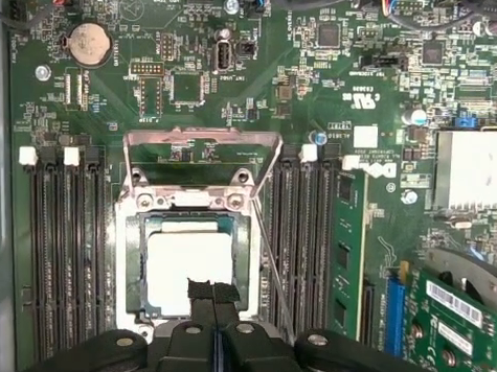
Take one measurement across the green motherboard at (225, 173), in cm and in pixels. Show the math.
Actual span ≈ 23.6 cm
Endpoints: (13, 178), (461, 168)
Span in pixels = √((461 − 13)² + (178 − 168)²) = 448 px
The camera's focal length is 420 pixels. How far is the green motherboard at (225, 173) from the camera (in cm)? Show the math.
Distance from the camera = focal length × actual span / span in pixels = 420 × 23.6 / 448 = 22.1 cm
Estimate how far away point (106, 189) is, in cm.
21.6
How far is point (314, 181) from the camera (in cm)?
22.0
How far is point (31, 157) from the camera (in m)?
0.20
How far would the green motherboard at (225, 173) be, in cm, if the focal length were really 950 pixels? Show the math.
Distance from the camera = focal length × actual span / span in pixels = 950 × 23.6 / 448 = 50.0 cm
